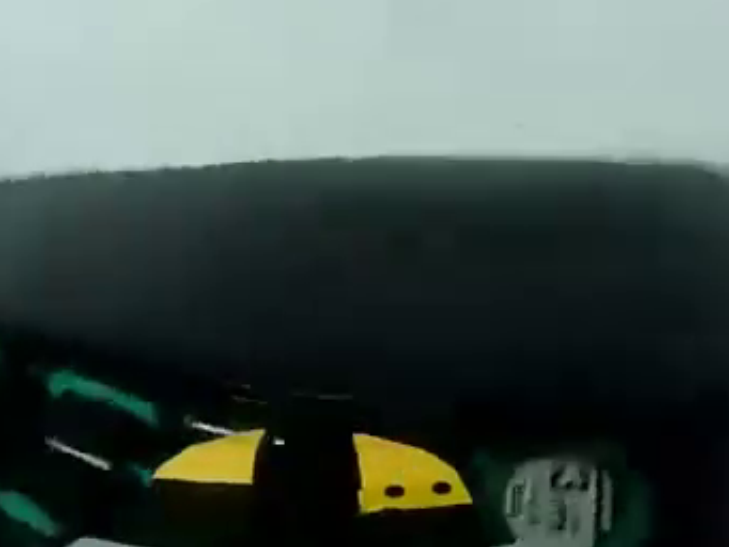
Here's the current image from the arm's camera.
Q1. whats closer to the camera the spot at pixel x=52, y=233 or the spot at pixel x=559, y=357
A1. The spot at pixel x=559, y=357.

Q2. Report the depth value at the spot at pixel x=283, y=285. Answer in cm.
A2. Approximately 21.4 centimetres.

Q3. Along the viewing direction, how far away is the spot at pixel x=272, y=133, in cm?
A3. Approximately 38.9 centimetres.

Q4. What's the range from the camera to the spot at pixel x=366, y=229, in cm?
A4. Approximately 25.3 centimetres.

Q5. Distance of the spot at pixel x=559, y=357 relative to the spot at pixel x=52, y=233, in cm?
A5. Approximately 36.1 centimetres.

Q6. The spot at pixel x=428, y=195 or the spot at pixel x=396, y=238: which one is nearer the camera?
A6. The spot at pixel x=396, y=238.

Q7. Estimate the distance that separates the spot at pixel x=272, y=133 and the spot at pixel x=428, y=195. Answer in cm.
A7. Approximately 17.8 centimetres.

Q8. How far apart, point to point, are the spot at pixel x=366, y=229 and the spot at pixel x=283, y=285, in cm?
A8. Approximately 6.3 centimetres.

